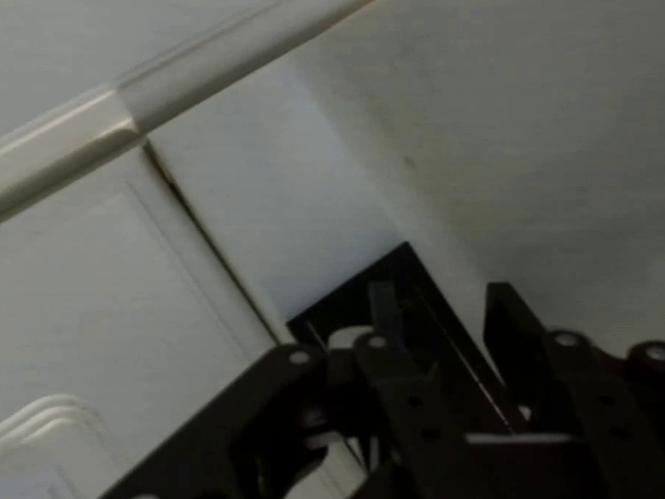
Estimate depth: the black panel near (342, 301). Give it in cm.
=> The camera is 18.1 cm from the black panel near (342, 301).
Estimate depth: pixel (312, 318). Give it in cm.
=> The camera is 18.0 cm from pixel (312, 318).
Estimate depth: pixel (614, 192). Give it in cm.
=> The camera is 13.2 cm from pixel (614, 192).
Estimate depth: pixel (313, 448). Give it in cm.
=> The camera is 12.0 cm from pixel (313, 448).
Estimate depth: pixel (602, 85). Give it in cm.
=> The camera is 12.1 cm from pixel (602, 85).
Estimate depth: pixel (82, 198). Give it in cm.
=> The camera is 18.5 cm from pixel (82, 198).
